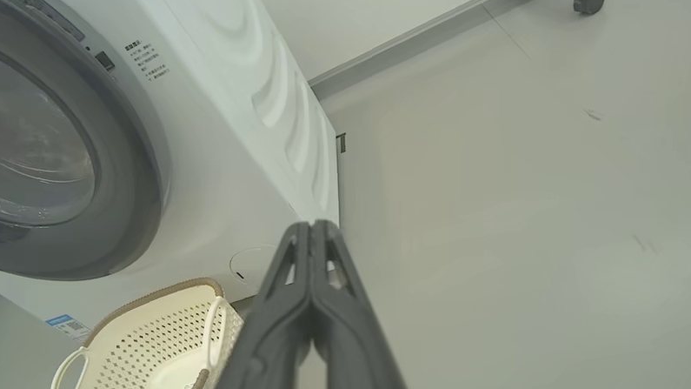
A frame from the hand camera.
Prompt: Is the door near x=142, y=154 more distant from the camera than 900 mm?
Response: no

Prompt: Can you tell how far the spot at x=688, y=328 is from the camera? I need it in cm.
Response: about 45.9 cm

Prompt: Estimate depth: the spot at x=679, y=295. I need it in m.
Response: about 0.485 m

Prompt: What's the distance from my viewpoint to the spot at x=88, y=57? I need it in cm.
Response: about 41.4 cm

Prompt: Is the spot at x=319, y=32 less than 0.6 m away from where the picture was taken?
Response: no

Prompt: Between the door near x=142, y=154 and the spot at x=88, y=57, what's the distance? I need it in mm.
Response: about 121 mm

